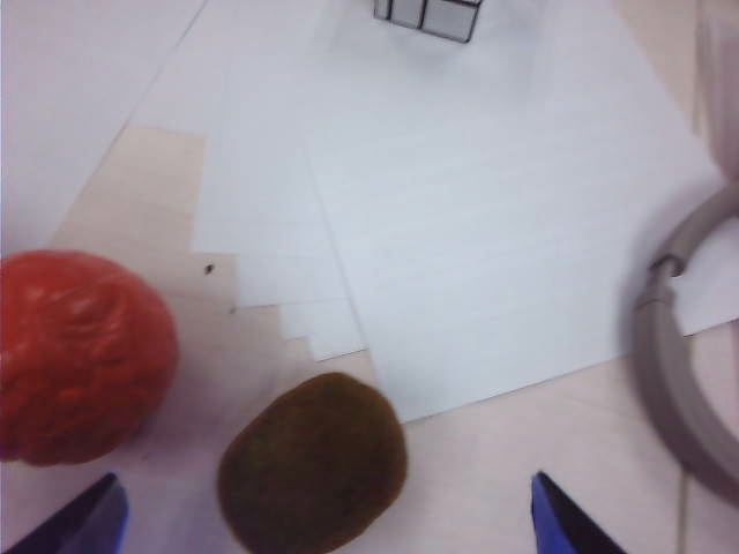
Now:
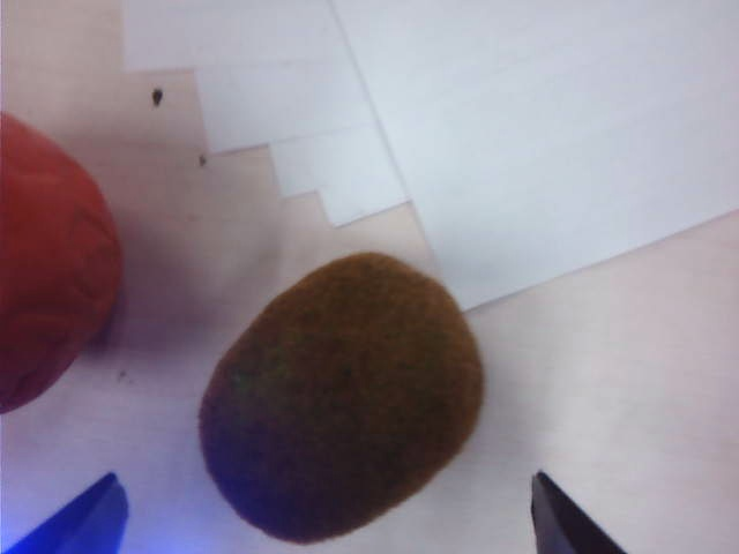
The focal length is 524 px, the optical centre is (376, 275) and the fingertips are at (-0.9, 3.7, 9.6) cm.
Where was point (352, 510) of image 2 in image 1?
[320, 534]
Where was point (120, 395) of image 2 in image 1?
[142, 473]
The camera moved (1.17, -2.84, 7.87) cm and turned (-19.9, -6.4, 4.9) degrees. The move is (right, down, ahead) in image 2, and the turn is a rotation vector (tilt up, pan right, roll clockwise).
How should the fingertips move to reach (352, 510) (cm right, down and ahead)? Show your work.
In image 1: (320, 534)
Lens distortion: small
With the camera's turn undone = (320, 534) rotated by (19.9, 6.4, -4.9) degrees = (395, 334)
Parallax in y = 334 - 510 = -176 px
Pixels from centre = 334 - 275 = 59 px
Depth = (focal length * move down - pixels from centre * move ahead) / parallax = (524 * (-2.84) - 59 * 7.87) / (-176) = (-1488.16 - 464.33) / (-176) = -1952.49 / (-176) = 11.1 cm
Right of the camera = (x - centre x) * depth / focal length = (352 - 376) * 11.1 / 524 = -0.5 cm
Down from the camera = (y - centre y) * depth / focal length = (510 - 275) * 11.1 / 524 = 5.0 cm
Offset = (right, down, depth) - fingertips = (-0.5, 5.0, 11.1) - (-0.9, 3.7, 9.6) = (0.4, 1.3, 1.5) cm
Would the fingertips close on that exact spot? no
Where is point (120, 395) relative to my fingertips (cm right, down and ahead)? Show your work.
In image 1: (142, 473)
Lens distortion: small
With the camera's turn undone = (142, 473) rotated by (19.9, 6.4, -4.9) degrees = (231, 293)
Parallax in x = 231 - 120 = 111 px
Pixels from centre = 231 - 376 = -145 px
Depth = (focal length * move right - pixels from centre * move ahead) / parallax = (524 * 1.17 - (-145) * 7.87) / 111 = (613.08 - (-1141.15)) / 111 = 1754.23 / 111 = 15.8 cm
Right of the camera = (x - centre x) * depth / focal length = (120 - 376) * 15.8 / 524 = -7.7 cm
Down from the camera = (y - centre y) * depth / focal length = (395 - 275) * 15.8 / 524 = 3.6 cm
Offset = (right, down, depth) - fingertips = (-7.7, 3.6, 15.8) - (-0.9, 3.7, 9.6) = (-6.8, -0.1, 6.2) cm
Would the fingertips close on that exact spot? no
